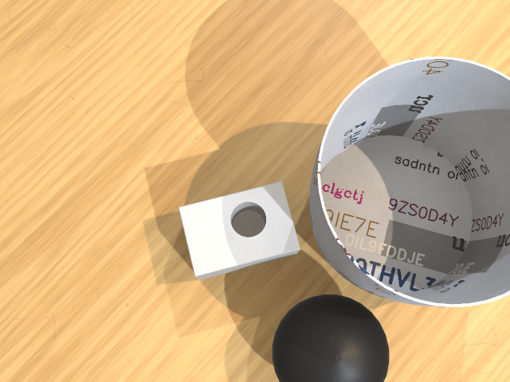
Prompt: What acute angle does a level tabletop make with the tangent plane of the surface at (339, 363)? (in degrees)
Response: 8°

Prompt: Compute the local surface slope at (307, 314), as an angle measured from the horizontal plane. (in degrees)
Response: 52°

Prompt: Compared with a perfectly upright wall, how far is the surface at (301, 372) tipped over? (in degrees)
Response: 53°

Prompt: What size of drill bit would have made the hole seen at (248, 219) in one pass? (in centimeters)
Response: 2.1cm

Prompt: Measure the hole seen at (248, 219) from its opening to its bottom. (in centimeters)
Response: 3.0cm

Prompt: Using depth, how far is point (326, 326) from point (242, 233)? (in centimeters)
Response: 8.9cm

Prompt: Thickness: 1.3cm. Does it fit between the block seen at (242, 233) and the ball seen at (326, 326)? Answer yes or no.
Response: Yes

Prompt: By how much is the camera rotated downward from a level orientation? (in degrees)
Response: 79°

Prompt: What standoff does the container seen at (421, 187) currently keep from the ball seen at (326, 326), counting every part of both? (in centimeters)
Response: 0.8cm

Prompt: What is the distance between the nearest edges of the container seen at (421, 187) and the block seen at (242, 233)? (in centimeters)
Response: 1.0cm

